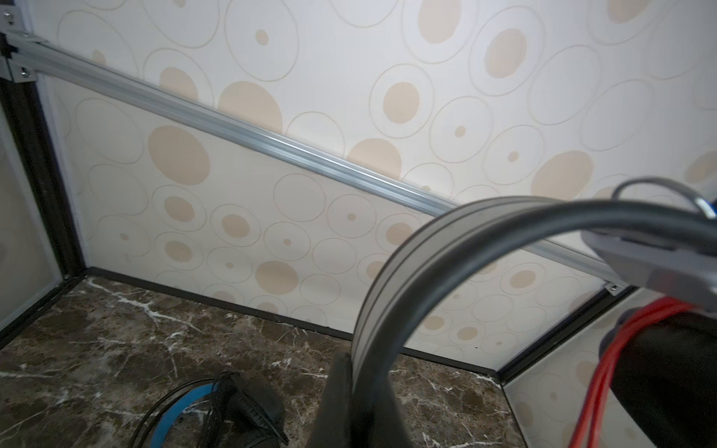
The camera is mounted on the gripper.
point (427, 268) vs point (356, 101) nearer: Point (427, 268).
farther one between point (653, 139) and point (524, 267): Point (524, 267).
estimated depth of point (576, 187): 478 mm.
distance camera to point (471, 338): 739 mm.
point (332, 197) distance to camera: 502 mm.
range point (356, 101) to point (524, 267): 520 mm.
